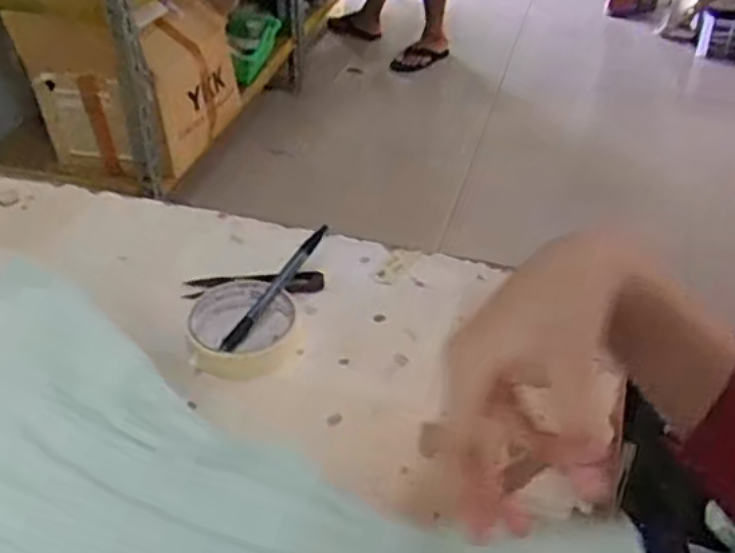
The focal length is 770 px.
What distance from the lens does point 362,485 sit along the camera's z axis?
0.501m

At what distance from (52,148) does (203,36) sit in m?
0.457

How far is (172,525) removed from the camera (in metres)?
0.423

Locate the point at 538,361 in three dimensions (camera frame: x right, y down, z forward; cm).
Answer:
(7.7, 3.8, 34.6)

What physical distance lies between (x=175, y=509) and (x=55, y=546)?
66 mm

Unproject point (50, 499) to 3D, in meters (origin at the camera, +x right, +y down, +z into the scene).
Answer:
(-0.170, 0.120, 0.413)

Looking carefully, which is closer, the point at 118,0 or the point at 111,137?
the point at 118,0

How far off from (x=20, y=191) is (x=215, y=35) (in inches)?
51.94

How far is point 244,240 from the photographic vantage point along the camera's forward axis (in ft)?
2.319

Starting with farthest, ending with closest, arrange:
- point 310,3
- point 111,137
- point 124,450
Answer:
1. point 310,3
2. point 111,137
3. point 124,450

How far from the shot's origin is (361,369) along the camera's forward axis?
0.580m

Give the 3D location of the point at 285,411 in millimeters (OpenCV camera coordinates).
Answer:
(-58, 95, 544)

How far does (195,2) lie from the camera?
6.408ft

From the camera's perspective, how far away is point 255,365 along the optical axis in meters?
0.574

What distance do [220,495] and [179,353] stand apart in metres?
0.175

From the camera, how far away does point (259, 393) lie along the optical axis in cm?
55.7

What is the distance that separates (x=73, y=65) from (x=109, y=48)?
0.107m

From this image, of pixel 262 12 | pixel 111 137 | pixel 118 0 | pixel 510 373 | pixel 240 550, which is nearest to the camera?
pixel 510 373

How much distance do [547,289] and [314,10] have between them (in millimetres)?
2466

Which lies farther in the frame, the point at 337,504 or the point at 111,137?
the point at 111,137

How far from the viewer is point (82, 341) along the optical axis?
1.695ft

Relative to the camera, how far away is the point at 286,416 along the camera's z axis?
0.540 m

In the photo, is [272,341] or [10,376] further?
[272,341]
